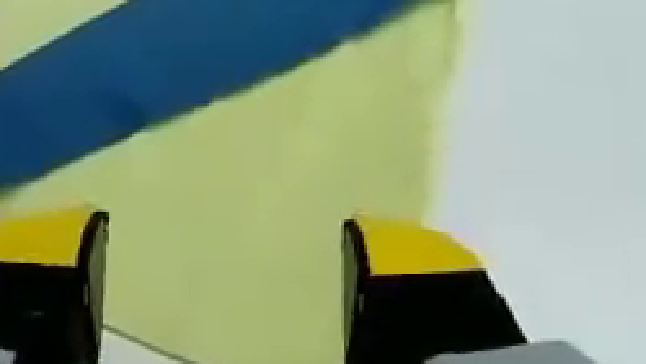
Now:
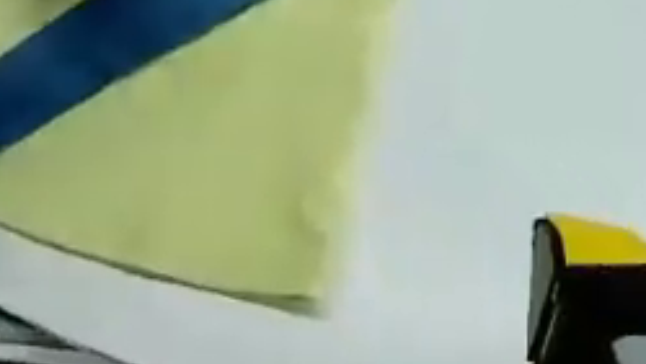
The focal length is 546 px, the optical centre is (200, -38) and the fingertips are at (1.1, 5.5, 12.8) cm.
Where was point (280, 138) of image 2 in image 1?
[332, 225]
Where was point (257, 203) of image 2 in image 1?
[309, 298]
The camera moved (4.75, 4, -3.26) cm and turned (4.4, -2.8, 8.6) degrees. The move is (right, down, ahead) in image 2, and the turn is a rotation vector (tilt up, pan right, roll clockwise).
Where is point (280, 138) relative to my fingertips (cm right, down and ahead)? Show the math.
Same point in image 1: (332, 225)
Lens distortion: too large to triangulate
Depth by eye ≈ 22.4 cm
Right of the camera ≈ 3.4 cm
Down from the camera ≈ 7.5 cm
Offset = (right, down, depth) − fingertips = (3.4, 7.5, 22.4) − (1.1, 5.5, 12.8) = (2.3, 2.0, 9.6) cm
Would closing now pinch that exact spot? no
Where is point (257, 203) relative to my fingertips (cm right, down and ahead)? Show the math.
Same point in image 1: (309, 298)
Lens distortion: too large to triangulate
Depth by eye ≈ 19.9 cm
Right of the camera ≈ 2.2 cm
Down from the camera ≈ 9.4 cm
Offset = (right, down, depth) − fingertips = (2.2, 9.4, 19.9) − (1.1, 5.5, 12.8) = (1.1, 3.9, 7.1) cm
Would closing now pinch that exact spot? no
